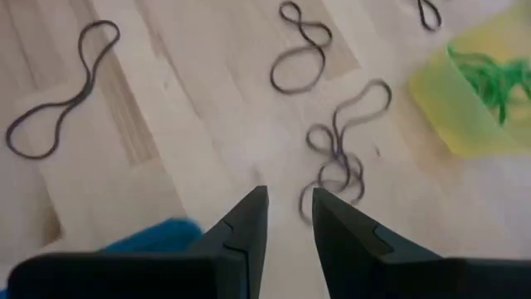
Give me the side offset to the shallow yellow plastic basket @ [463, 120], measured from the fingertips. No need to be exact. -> About 182 millimeters right.
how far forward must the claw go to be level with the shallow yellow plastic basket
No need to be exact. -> About 161 millimeters along the axis.
